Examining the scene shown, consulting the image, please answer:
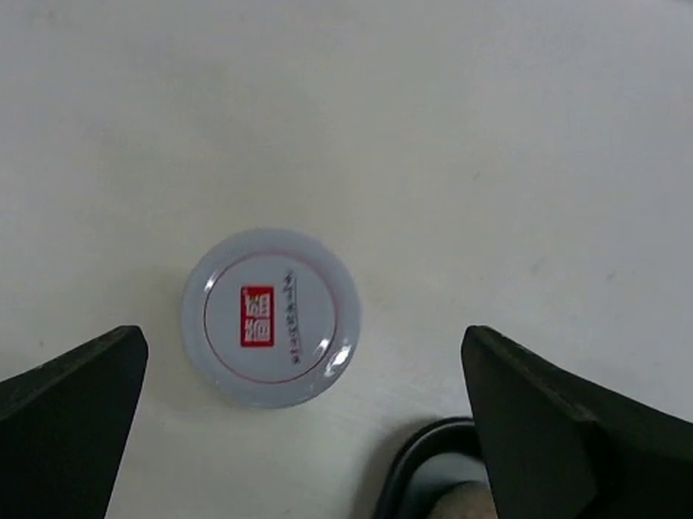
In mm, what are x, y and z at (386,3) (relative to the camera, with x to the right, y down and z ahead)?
(23, -151, 342)

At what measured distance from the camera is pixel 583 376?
30.3cm

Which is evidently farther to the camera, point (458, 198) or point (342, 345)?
point (458, 198)

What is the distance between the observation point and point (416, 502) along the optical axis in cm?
27.1

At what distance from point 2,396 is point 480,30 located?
0.332m

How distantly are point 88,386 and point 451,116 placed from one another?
0.874 feet

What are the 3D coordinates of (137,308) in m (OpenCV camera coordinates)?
(-0.102, 0.024, 0.273)

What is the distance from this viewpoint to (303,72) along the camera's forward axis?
1.053ft

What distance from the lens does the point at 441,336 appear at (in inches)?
11.63

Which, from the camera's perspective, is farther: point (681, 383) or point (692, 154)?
point (692, 154)

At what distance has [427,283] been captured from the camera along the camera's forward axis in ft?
0.989

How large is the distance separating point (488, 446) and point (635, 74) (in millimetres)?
313

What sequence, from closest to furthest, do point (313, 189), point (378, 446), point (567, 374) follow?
1. point (567, 374)
2. point (378, 446)
3. point (313, 189)

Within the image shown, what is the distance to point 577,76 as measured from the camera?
35.1 centimetres

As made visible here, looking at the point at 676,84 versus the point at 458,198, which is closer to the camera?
the point at 458,198

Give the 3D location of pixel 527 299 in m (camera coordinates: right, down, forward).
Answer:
(0.096, 0.022, 0.309)

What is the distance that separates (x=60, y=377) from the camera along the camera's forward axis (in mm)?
102

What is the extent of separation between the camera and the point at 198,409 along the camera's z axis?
266mm

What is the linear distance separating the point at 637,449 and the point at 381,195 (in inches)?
9.74

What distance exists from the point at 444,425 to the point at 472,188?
132mm

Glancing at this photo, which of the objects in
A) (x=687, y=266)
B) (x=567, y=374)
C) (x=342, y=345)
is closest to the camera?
(x=567, y=374)

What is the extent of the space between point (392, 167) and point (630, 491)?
0.847 feet

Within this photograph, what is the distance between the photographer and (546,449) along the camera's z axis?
0.095 meters
